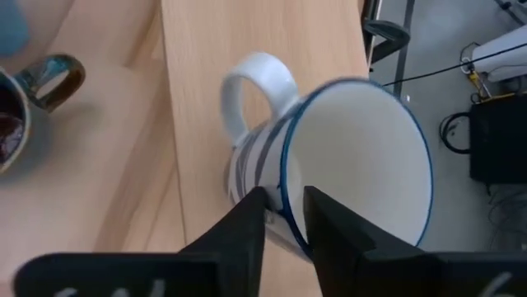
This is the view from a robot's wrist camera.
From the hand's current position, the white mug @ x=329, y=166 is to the right.
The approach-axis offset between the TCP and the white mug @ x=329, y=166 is 43mm.
